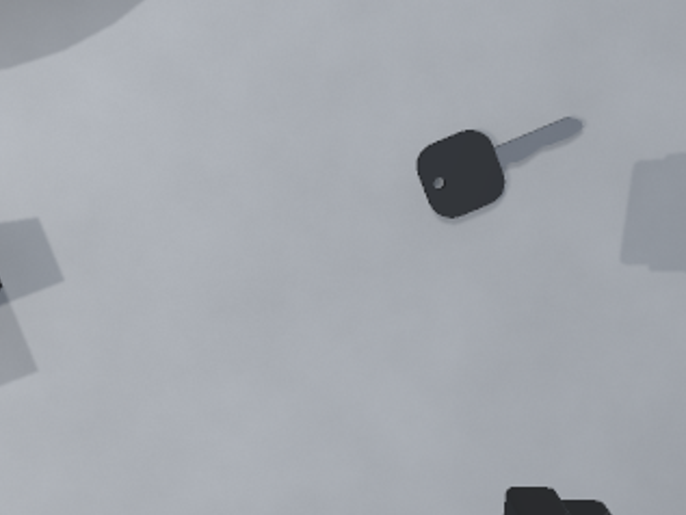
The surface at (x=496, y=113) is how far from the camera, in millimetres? ~349 millimetres
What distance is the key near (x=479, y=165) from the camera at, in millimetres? ~349 millimetres
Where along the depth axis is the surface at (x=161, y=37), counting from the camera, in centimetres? ~32.7 centimetres
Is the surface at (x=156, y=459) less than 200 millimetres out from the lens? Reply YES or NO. NO
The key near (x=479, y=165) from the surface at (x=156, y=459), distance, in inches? ~5.8 inches
